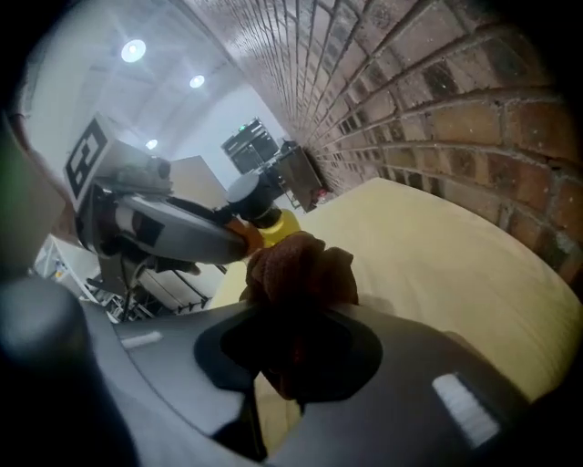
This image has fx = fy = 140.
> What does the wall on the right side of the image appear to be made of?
Bricks and mortar
> Now find how far the brown cloth @ (305, 265) is from the point at (310, 117). Answer in a sentence.
I get 0.971 m.
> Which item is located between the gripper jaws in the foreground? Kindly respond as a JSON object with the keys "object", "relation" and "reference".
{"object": "crumpled brown fabric-like item", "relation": "between", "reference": "gripper jaws"}
> Figure out whether the point at (203, 193) or the brown cloth @ (305, 265) is nearer the camera. Answer in a sentence.
The brown cloth @ (305, 265) is nearer the lens.
> I want the depth gap: how far behind the point at (182, 223) is the point at (310, 117)? Tell me briefly.
0.659 m more distance.
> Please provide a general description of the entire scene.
A wide-angle view from a gripper shows its dark jaws in the foreground, with a crumpled brown item between them. A pale yellow surface extends beyond the jaws, and another mechanical device with a black-and-white square marker is visible at the left. The background contains a room with ceiling lights and assorted furnishings.
